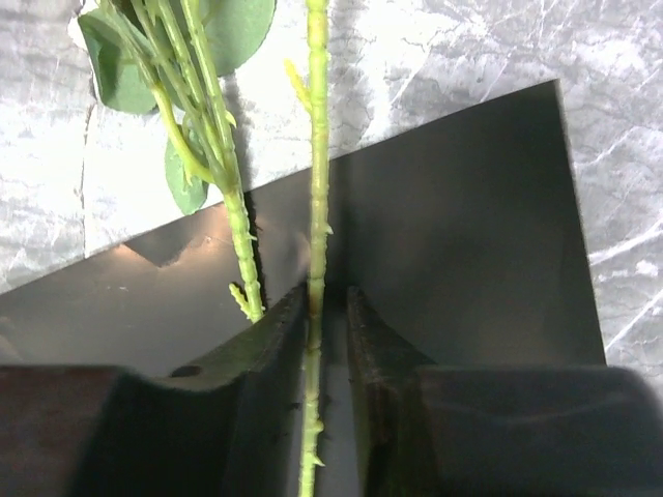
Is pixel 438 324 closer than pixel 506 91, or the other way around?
pixel 506 91

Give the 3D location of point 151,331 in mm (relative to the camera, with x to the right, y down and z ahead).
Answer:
(-72, 33, 156)

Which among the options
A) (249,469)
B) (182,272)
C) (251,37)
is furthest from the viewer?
(182,272)

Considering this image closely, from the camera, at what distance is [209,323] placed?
0.505ft

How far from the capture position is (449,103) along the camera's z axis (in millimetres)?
128

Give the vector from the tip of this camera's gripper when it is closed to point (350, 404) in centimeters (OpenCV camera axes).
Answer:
(1.0, 4.6, 1.6)

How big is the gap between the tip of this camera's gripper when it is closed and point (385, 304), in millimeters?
23

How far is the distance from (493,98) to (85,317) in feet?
0.542

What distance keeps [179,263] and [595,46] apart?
6.02 inches

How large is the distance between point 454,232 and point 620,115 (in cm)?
6.4

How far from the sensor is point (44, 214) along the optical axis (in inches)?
5.58

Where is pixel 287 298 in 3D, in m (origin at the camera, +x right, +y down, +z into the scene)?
(-0.017, 0.017, 0.129)

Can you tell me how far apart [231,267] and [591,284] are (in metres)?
0.131

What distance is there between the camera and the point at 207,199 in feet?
0.453

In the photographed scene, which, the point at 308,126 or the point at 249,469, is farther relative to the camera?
the point at 308,126

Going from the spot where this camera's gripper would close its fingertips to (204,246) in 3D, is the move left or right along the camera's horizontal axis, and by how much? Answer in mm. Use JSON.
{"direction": "left", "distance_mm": 42}

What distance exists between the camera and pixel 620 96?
127 millimetres

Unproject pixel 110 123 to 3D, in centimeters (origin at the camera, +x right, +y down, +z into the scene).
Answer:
(-7.5, -4.0, 13.1)

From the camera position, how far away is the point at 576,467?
29mm

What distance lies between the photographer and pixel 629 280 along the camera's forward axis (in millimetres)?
148

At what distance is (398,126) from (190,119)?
6.5 centimetres

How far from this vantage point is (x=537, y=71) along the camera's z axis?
0.125 m

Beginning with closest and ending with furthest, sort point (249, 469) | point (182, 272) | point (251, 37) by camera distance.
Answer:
point (249, 469) → point (251, 37) → point (182, 272)

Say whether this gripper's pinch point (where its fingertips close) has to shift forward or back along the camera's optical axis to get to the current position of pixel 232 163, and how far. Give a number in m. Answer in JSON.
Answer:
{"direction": "back", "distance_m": 0.021}

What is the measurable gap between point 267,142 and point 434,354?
10.0 cm

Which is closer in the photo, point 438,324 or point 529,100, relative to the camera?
point 529,100

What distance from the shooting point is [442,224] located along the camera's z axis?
140 mm
